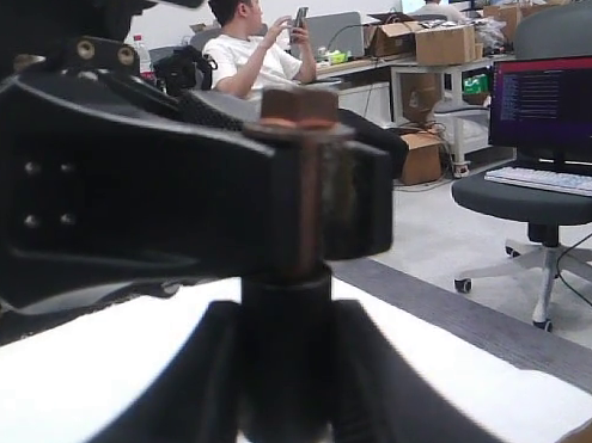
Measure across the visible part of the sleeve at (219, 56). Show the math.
Actual size ~ 15.7 cm
Edges: (216, 43), (224, 78)
Size in pixels = sqrt((224 - 216)**2 + (78 - 43)**2) = 36 px
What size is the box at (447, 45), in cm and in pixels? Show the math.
Actual size ~ 32.7 cm
Edges: (417, 49), (476, 43)
Size in pixels = sqrt((476 - 417)**2 + (49 - 43)**2) = 59 px
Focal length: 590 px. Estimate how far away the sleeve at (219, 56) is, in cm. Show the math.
Distance from the camera = focal length * actual size / size in pixels = 590 * 15.7 / 36 = 257.3 cm
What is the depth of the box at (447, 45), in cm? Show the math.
Distance from the camera = focal length * actual size / size in pixels = 590 * 32.7 / 59 = 327.0 cm
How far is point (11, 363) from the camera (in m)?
0.650
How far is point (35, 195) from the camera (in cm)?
13.2
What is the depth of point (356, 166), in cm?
11.0
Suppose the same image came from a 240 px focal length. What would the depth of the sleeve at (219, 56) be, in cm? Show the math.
Distance from the camera = focal length * actual size / size in pixels = 240 * 15.7 / 36 = 104.7 cm
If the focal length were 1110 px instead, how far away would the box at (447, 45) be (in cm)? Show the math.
Distance from the camera = focal length * actual size / size in pixels = 1110 * 32.7 / 59 = 615.2 cm
